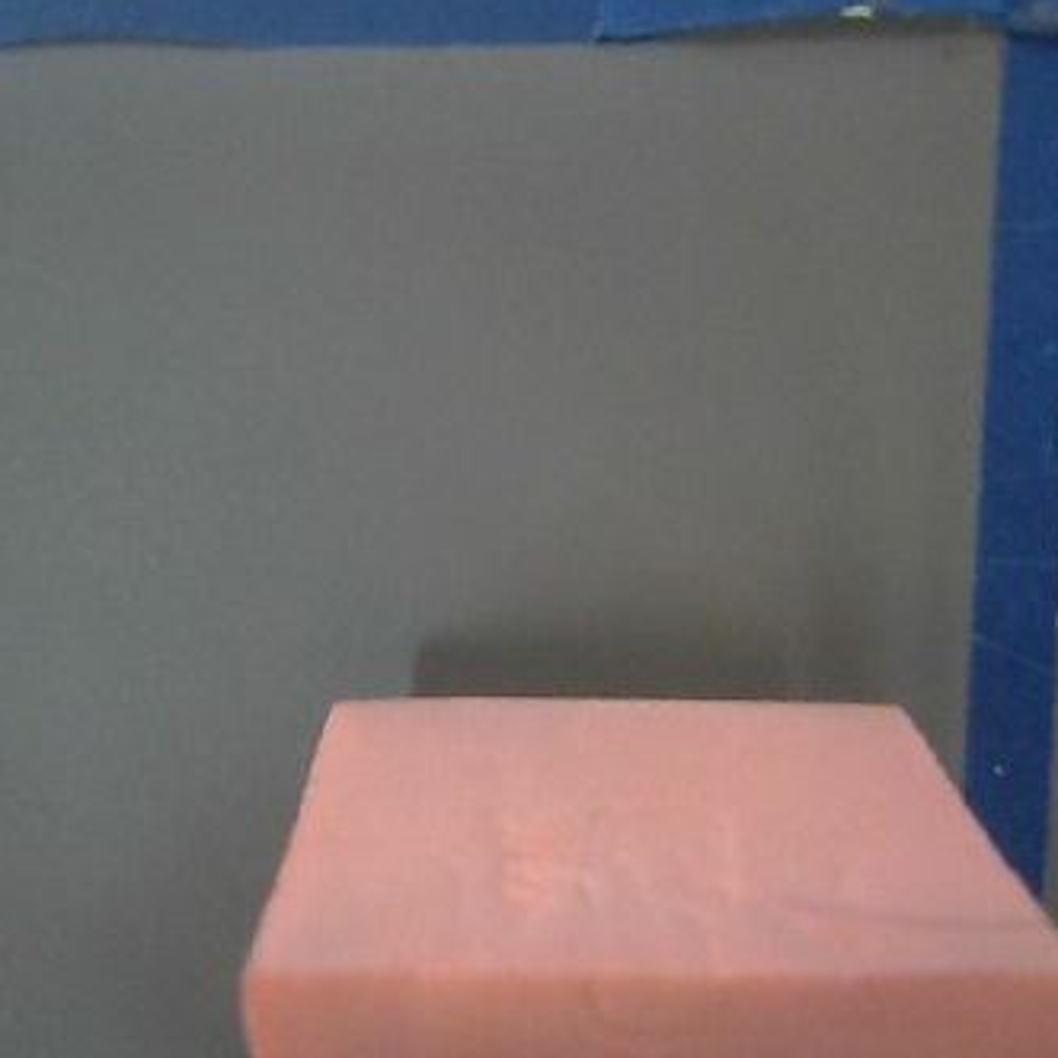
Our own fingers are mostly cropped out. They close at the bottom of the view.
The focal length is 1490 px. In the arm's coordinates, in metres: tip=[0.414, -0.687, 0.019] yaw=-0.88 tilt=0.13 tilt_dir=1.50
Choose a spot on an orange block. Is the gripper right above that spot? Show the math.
Orange block: pixel (624, 979)
Going straight down, the gripper lands at: (618, 1038)
Offset right in the picture ~ 0.002 m
Offset up in the picture ~ 0.022 m
Picture right, in the arm's axes = (cos(yaw), sin(yaw)) = (cos(-0.88), sin(-0.88)) = (0.637, -0.771)
Picture up, in the arm's axes = (-sin(yaw), cos(yaw)) = (0.771, 0.637)
Move = offset right * picture right + offset up * picture up = 0.002 * (0.637, -0.771) + 0.022 * (0.771, 0.637) = (0.018, 0.012) m
Goal = tip + move = (0.414, -0.687) + (0.018, 0.012) = (0.432, -0.675) m
Length of the move = sqrt(0.018**2 + 0.012**2) = 0.022 m
Lined up (within 0.02 m)? 0.022 >= 0.02, so no
